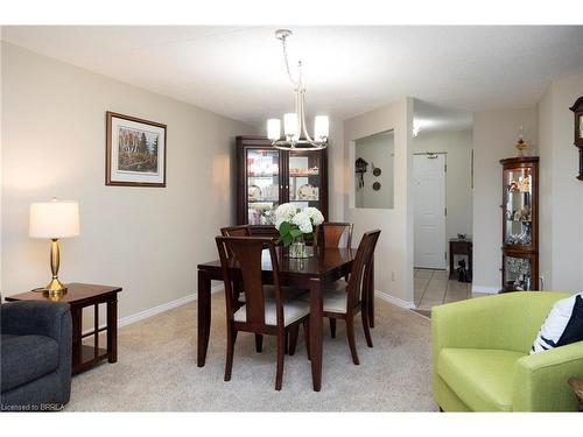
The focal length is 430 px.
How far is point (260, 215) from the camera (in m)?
5.562
